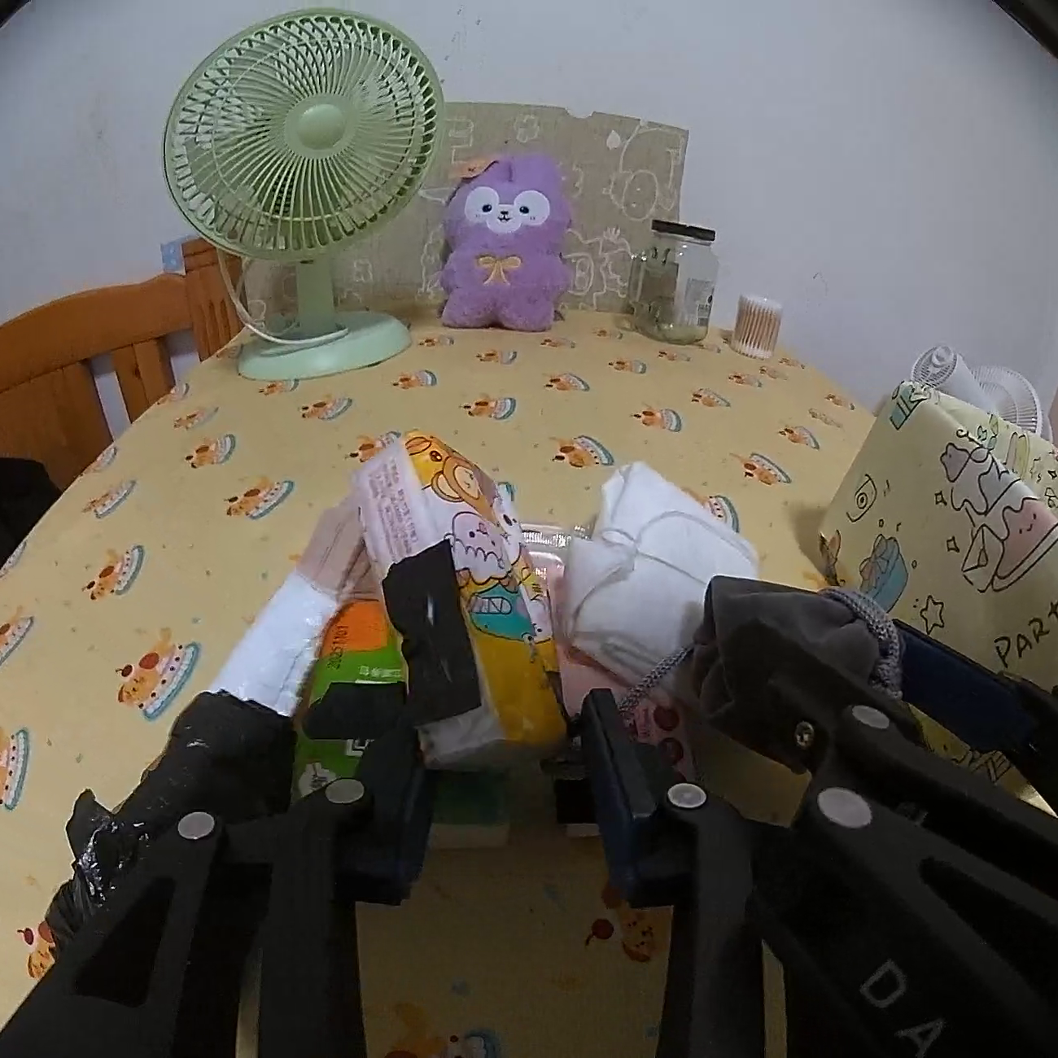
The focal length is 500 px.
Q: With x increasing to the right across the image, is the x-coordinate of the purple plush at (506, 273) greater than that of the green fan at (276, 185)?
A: yes
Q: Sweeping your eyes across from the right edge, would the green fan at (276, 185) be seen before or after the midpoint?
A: after
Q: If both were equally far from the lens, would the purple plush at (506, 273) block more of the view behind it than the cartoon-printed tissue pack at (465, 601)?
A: yes
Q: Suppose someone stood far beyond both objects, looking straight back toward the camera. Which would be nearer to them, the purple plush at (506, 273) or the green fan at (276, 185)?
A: the purple plush
